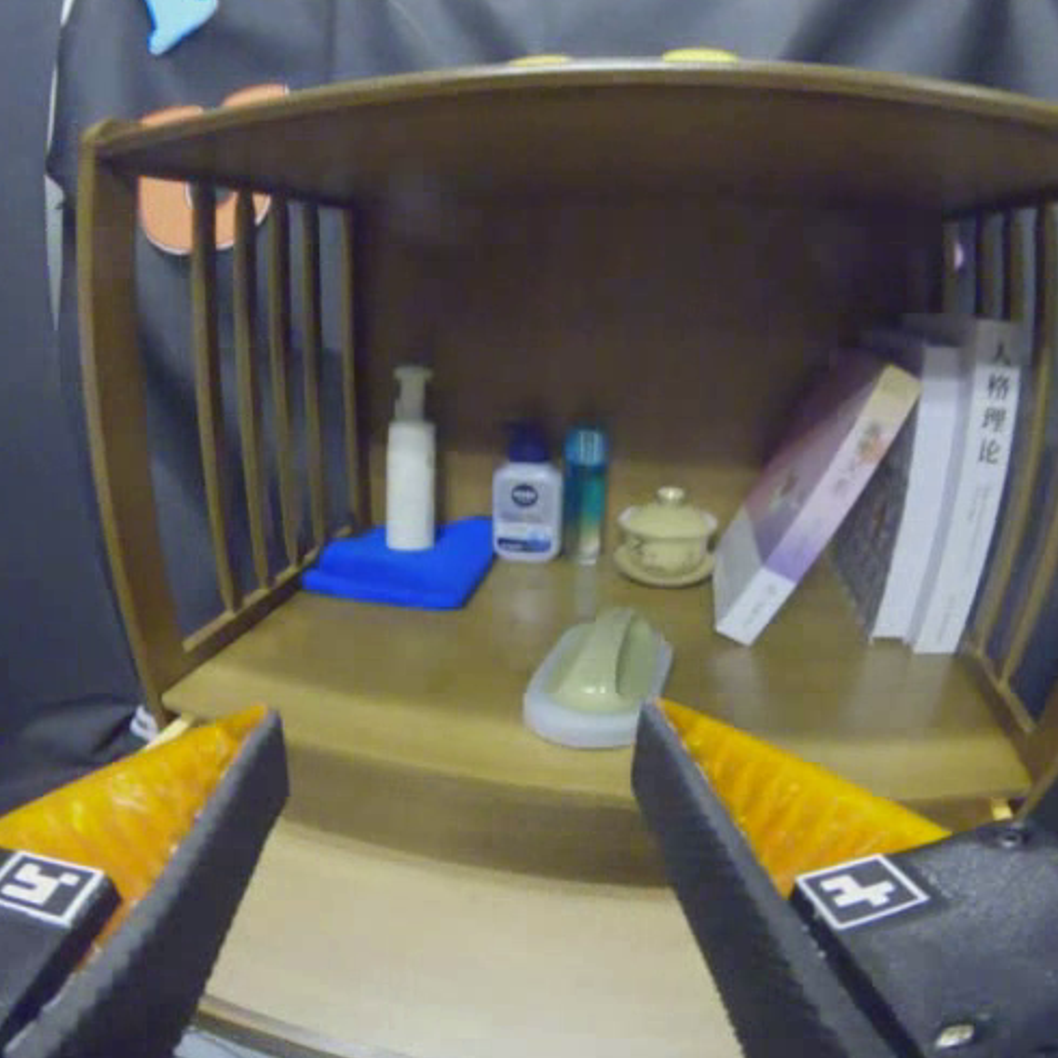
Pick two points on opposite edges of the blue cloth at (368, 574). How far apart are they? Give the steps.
Real span ≈ 16.0 cm
Edges: (302, 582), (491, 560)
Apparent span = √((491 - 302)² + (582 - 560)²) = 190 px
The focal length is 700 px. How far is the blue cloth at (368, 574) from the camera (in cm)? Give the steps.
Depth = focal length × real span / apparent span = 700 × 16.0 / 190 = 58.9 cm
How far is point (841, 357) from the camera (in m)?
0.510
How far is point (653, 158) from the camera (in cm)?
38.2
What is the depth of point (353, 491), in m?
0.656
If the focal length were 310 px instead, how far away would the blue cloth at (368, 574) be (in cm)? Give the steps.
Depth = focal length × real span / apparent span = 310 × 16.0 / 190 = 26.1 cm
